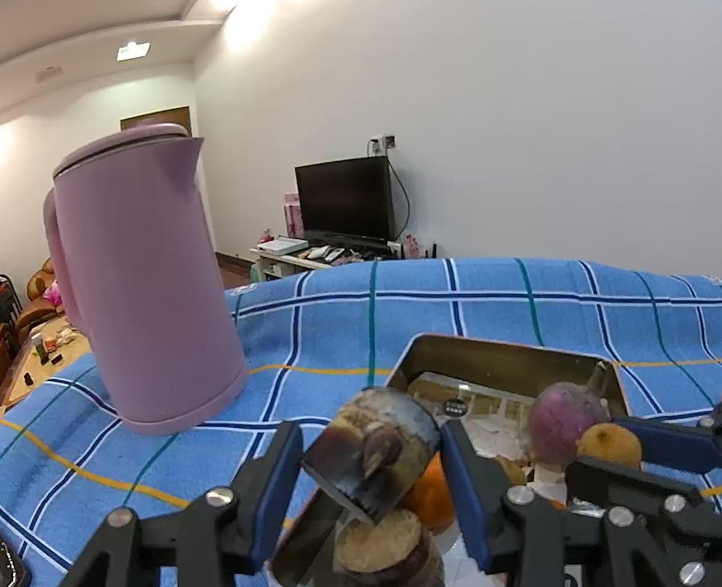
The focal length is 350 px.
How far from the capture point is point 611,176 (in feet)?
3.27

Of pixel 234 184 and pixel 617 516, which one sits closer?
pixel 617 516

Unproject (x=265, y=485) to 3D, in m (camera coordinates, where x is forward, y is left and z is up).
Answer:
(0.078, 0.025, -0.048)

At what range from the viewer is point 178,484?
181 millimetres

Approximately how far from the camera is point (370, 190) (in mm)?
1748

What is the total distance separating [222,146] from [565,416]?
381.1 cm

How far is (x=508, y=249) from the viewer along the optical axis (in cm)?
142.3

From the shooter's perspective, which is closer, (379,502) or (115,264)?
(379,502)

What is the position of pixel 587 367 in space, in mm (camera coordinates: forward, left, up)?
(203, -158, -47)

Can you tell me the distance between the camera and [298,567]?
11.7 centimetres

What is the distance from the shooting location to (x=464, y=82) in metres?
1.31

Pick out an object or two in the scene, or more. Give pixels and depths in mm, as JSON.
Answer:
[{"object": "dark cut root chunk", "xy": [375, 454], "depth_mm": 92}]

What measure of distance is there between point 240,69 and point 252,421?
3375 mm

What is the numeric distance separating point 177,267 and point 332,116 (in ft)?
6.75

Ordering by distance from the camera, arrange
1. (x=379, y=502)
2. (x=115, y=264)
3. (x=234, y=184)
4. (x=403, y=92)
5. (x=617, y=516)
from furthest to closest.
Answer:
(x=234, y=184) > (x=403, y=92) > (x=115, y=264) > (x=379, y=502) > (x=617, y=516)

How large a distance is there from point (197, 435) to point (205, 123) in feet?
13.78

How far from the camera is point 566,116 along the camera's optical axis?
3.443 ft

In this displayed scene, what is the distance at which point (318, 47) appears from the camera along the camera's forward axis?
1.87 metres
